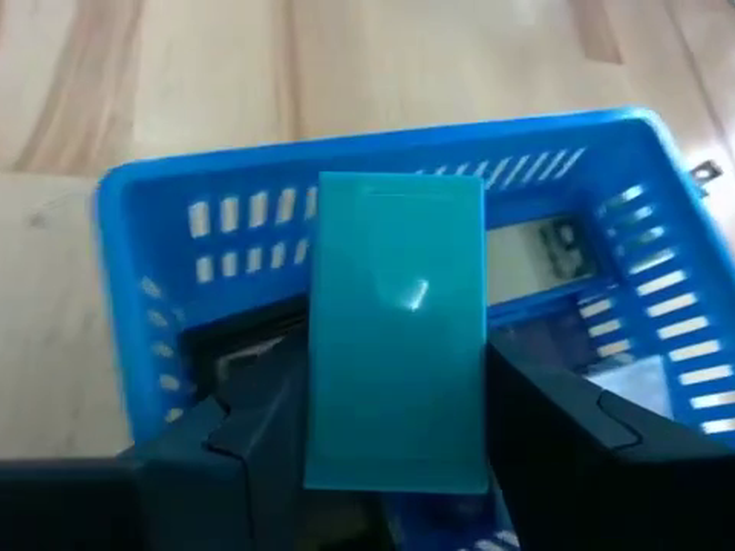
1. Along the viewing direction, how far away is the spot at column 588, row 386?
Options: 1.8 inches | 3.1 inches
3.1 inches
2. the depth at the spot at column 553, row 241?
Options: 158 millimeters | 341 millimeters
158 millimeters
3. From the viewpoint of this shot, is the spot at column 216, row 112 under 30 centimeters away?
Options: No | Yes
Yes
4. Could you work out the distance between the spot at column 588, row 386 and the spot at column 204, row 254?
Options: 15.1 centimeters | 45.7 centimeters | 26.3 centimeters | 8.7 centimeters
8.7 centimeters
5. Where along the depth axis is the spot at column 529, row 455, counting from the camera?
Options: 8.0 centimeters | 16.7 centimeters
8.0 centimeters
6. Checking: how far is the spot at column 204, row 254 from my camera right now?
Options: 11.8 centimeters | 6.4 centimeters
11.8 centimeters
